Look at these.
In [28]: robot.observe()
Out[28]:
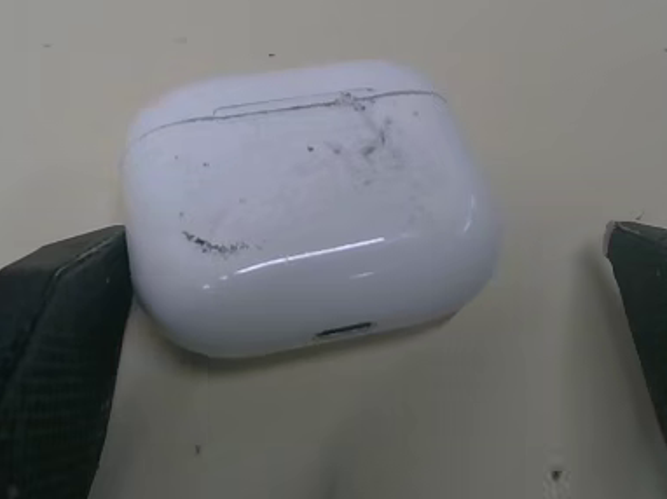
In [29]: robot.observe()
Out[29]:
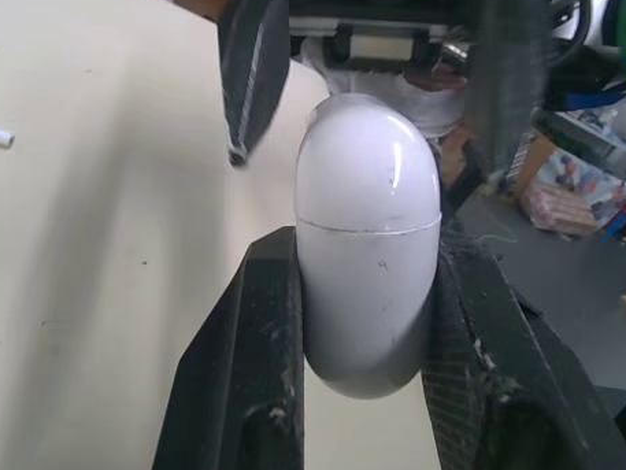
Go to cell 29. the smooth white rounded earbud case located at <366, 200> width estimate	0.019 m.
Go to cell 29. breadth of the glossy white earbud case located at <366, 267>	0.019 m.
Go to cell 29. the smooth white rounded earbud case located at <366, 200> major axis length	0.044 m.
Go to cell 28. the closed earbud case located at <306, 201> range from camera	0.088 m.
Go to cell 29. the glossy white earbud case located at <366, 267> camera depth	0.071 m.
